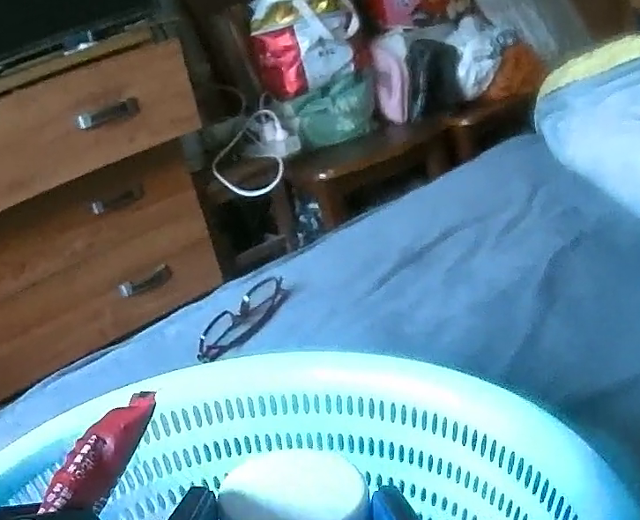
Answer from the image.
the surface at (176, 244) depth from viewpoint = 149 cm
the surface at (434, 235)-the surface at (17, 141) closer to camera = the surface at (434, 235)
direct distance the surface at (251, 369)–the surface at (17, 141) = 97 cm
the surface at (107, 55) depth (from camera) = 127 cm
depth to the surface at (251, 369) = 41 cm
